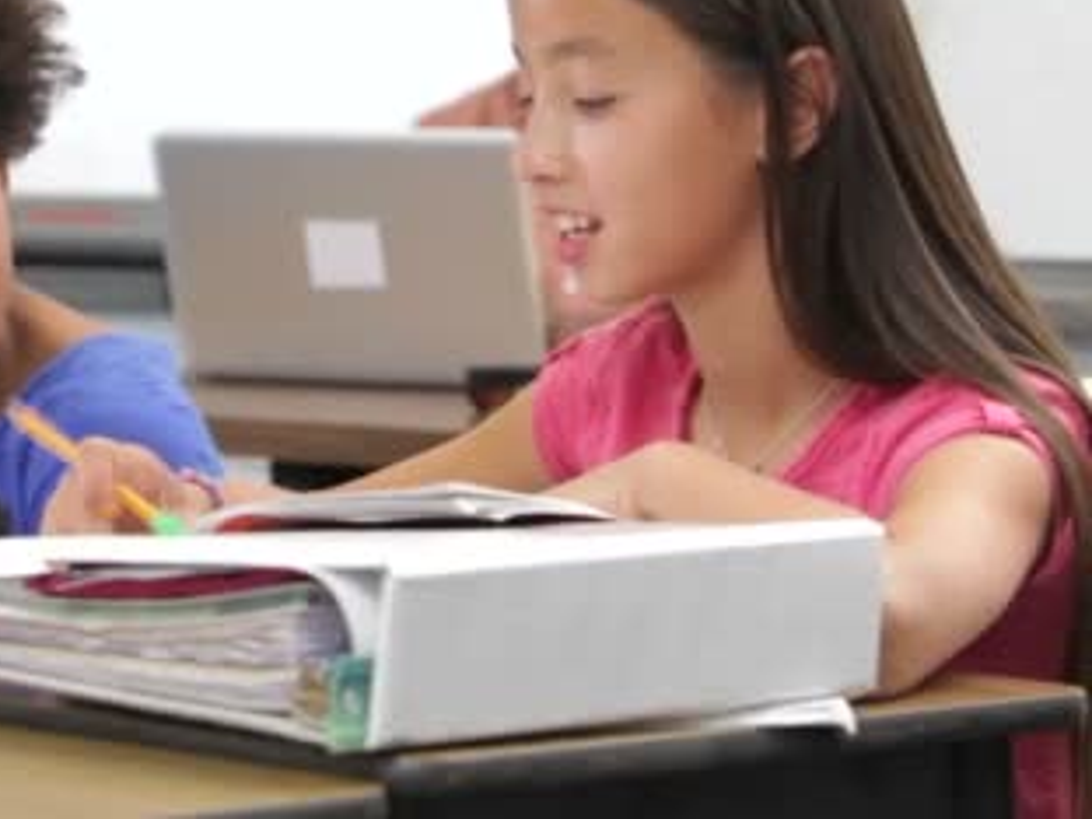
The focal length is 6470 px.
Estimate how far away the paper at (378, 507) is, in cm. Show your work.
Endpoints: (197, 522), (613, 517)
Actual span: about 15.5 cm
Span in the image = sqrt((613 - 197)^2 + (522 - 517)^2) = 416 px
Distance from the camera = focal length * actual span / span in the image = 6470 * 15.5 / 416 = 241.1 cm
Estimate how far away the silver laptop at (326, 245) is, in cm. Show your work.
Endpoints: (165, 264), (538, 262)
Actual span: about 23.3 cm
Span in the image = sqrt((538 - 165)^2 + (264 - 262)^2) = 373 px
Distance from the camera = focal length * actual span / span in the image = 6470 * 23.3 / 373 = 404.2 cm
